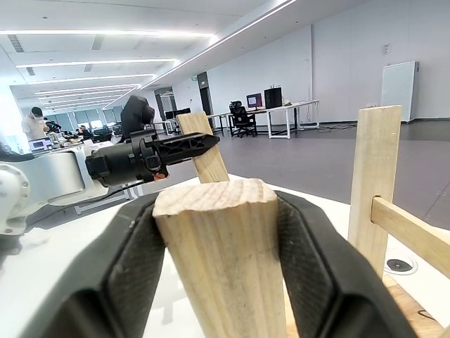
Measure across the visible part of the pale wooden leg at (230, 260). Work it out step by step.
Physical size ≈ 4.1 cm
Edges: (176, 265), (277, 257)
Apparent size = √((277 - 176)² + (265 - 257)²) = 101 px
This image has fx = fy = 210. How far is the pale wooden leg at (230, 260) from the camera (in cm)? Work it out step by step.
Depth = focal length · physical size / apparent size = 210 · 4.1 / 101 = 8.5 cm
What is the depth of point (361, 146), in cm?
19.4
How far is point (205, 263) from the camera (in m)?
0.084
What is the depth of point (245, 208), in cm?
7.8
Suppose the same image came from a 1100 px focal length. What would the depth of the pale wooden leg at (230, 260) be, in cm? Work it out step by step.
Depth = focal length · physical size / apparent size = 1100 · 4.1 / 101 = 44.7 cm
